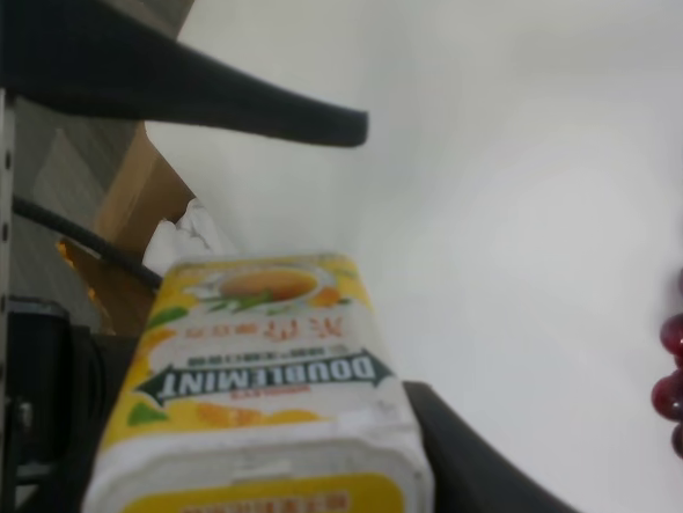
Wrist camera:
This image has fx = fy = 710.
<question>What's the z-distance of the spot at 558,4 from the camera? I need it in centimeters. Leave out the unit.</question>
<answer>40.1</answer>
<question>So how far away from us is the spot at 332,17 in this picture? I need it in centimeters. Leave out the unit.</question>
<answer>53.2</answer>
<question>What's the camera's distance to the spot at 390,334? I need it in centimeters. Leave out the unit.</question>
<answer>45.4</answer>
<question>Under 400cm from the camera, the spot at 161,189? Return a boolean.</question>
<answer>True</answer>
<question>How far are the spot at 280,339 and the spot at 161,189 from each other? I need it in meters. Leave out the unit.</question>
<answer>2.122</answer>
